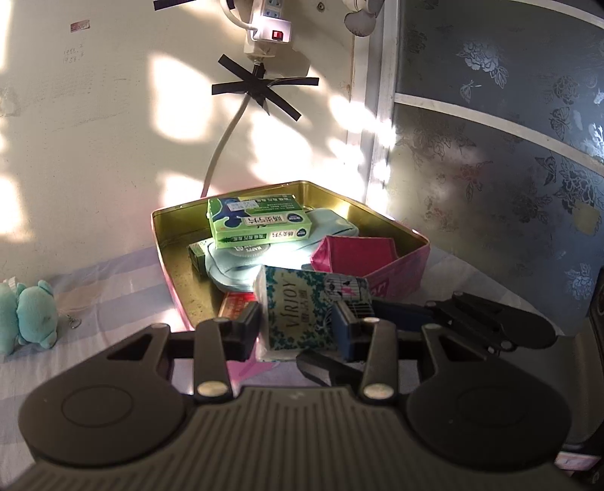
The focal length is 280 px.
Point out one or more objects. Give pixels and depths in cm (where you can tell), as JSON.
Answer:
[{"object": "tissue pack", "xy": [298, 314], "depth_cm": 15.1}, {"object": "red packet", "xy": [236, 305]}, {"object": "teal plush toy", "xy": [26, 315]}, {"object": "magenta box", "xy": [353, 255], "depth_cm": 32.0}, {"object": "tin box", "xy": [400, 278], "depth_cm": 32.0}, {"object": "green box", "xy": [260, 223], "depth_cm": 35.5}]

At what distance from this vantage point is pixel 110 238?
413 mm

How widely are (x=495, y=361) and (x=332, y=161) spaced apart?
649 millimetres

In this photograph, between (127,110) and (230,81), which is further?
(230,81)

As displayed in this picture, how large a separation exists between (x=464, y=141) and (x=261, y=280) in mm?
537

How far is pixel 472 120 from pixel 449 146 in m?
0.08

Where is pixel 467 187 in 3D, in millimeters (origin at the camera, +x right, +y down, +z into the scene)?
(363, -116, 506)

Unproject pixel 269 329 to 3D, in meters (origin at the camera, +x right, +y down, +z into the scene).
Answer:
(-0.013, 0.044, 0.139)

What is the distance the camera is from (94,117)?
31.5 centimetres

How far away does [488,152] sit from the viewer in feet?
1.45

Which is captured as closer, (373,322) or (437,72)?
(373,322)

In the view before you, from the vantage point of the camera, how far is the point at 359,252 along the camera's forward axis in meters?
0.32

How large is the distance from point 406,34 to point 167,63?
508mm

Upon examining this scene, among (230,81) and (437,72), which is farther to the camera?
(437,72)

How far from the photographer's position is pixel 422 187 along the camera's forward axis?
601 mm

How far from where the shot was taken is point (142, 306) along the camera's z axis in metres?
0.32

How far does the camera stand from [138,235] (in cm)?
44.6

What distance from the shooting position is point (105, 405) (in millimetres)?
46
